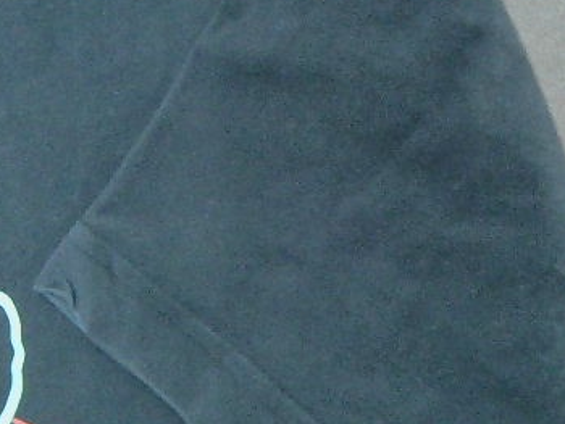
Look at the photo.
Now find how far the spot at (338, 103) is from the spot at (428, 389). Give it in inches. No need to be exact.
Around 3 in, point to point.
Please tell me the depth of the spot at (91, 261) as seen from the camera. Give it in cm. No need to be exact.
It's about 22 cm away.
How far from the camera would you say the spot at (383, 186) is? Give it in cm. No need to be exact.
The camera is 18 cm from the spot at (383, 186).
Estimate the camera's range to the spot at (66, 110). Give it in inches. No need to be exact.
I'd say 9 in.
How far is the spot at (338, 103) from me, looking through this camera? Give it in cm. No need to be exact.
It's roughly 19 cm from the lens.
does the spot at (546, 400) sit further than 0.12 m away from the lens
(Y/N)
Y
